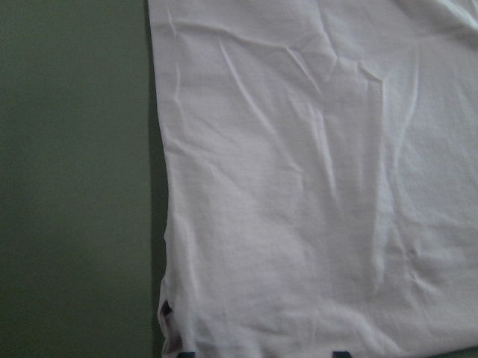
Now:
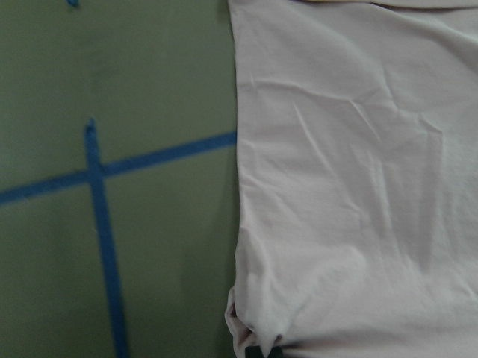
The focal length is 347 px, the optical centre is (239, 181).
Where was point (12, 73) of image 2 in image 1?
out of view
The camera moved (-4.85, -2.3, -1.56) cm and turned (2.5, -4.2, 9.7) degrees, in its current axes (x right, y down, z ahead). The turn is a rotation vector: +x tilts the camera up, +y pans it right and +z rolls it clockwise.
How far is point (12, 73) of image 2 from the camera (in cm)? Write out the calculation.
Same point in image 1: out of view, so can't triangulate
Depth by eye ≈ 24.3 cm
